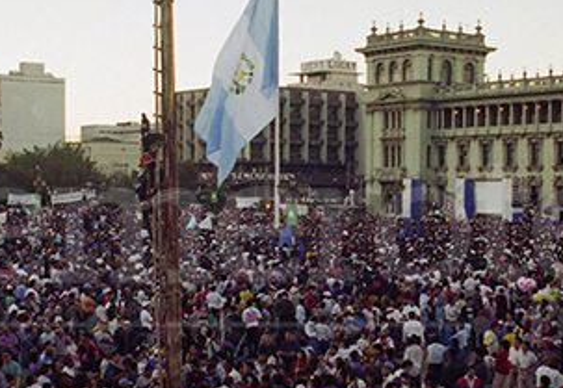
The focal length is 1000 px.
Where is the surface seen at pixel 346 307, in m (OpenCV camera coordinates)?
(1.33, 2.31, 20.23)

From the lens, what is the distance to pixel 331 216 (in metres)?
56.7

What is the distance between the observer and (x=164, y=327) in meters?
12.6

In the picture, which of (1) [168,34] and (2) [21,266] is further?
(2) [21,266]

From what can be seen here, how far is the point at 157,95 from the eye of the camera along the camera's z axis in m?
12.5

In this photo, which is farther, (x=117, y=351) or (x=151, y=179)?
(x=117, y=351)

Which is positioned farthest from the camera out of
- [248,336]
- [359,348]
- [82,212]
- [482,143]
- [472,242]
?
[482,143]

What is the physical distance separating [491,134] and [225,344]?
207 ft

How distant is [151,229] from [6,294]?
9.08 m

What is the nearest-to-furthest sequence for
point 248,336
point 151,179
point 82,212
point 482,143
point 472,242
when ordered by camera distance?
point 151,179, point 248,336, point 472,242, point 82,212, point 482,143

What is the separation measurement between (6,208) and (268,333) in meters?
39.6

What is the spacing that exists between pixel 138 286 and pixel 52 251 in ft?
27.1

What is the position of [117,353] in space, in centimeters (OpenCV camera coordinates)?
(-263, 258, 1600)

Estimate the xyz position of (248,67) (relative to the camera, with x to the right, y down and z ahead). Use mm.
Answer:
(-423, -1599, 12802)

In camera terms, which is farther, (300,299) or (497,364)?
(300,299)

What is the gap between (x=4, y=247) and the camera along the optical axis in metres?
33.4

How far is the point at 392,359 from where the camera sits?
1676 cm

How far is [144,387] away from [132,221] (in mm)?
25373

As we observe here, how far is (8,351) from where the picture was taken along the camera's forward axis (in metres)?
14.0

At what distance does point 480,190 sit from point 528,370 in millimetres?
23119

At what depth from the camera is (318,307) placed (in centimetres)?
1952

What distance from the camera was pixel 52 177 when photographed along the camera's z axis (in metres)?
78.6

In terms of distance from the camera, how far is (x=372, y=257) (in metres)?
28.8
